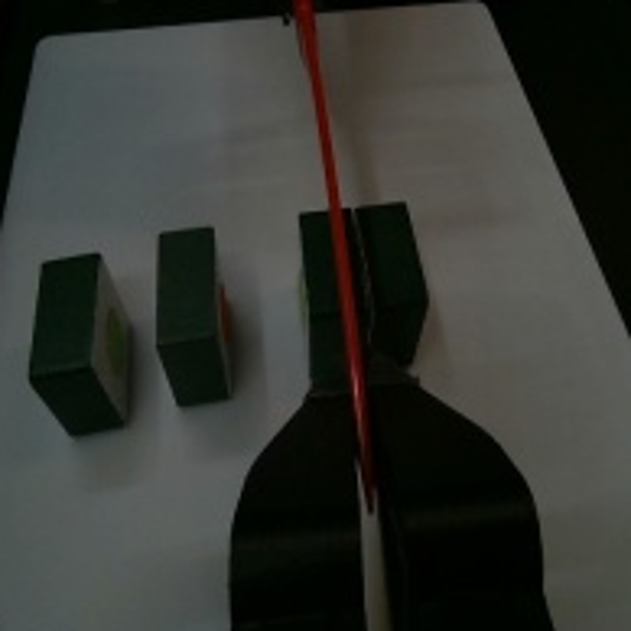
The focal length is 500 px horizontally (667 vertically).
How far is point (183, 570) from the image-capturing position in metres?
0.173

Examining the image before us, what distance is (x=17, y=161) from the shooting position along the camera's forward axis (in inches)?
10.34

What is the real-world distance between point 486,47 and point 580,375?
6.95 inches

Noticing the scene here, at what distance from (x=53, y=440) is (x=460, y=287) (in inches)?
6.74

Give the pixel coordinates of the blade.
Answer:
[330, 161]

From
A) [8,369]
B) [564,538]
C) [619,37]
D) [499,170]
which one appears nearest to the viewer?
[564,538]

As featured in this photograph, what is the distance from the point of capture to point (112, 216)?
9.63 inches

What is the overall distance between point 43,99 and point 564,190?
284 mm

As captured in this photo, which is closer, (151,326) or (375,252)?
(375,252)

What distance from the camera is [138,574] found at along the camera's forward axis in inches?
6.81

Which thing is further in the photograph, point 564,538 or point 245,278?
point 245,278

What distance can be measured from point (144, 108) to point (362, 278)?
17.0cm

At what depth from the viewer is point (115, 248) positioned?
0.774 feet

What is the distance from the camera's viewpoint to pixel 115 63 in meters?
0.297

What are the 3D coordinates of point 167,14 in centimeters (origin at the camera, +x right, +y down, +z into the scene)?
(-9.4, -14.4, 32.0)

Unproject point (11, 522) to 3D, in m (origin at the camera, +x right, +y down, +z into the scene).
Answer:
(-0.106, 0.054, 0.182)

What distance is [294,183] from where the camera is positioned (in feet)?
0.826

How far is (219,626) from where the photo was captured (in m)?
0.165
